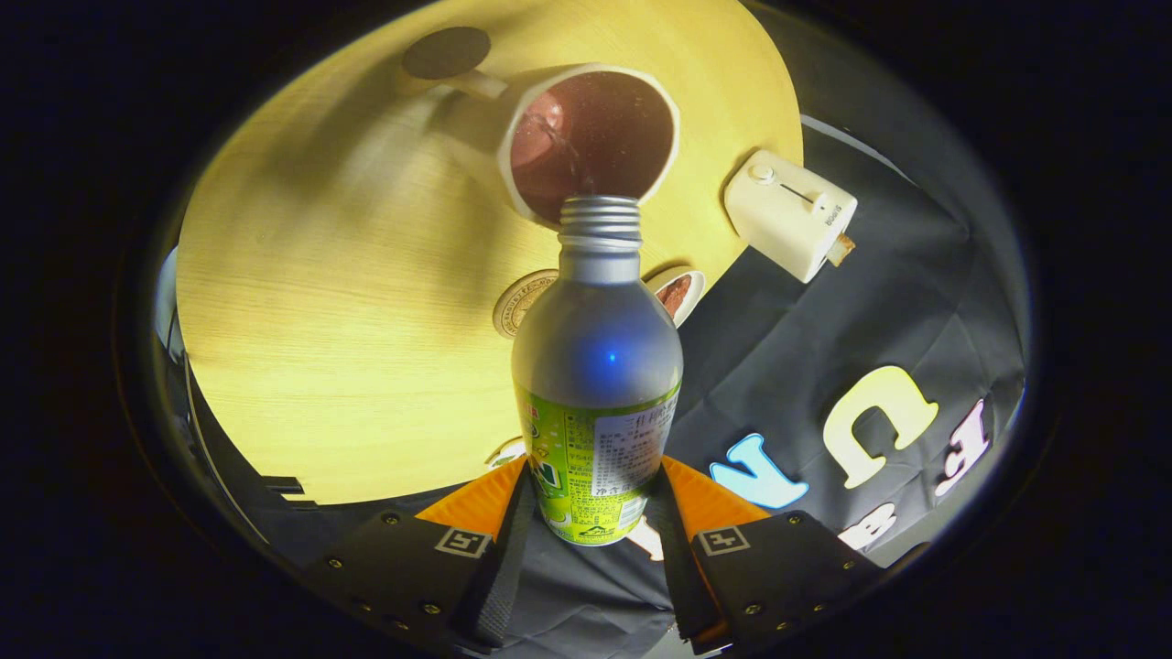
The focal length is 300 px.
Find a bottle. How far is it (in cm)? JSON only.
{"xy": [596, 346], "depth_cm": 8.2}
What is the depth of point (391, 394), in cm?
28.5
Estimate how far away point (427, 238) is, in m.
0.198
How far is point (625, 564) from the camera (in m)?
0.737
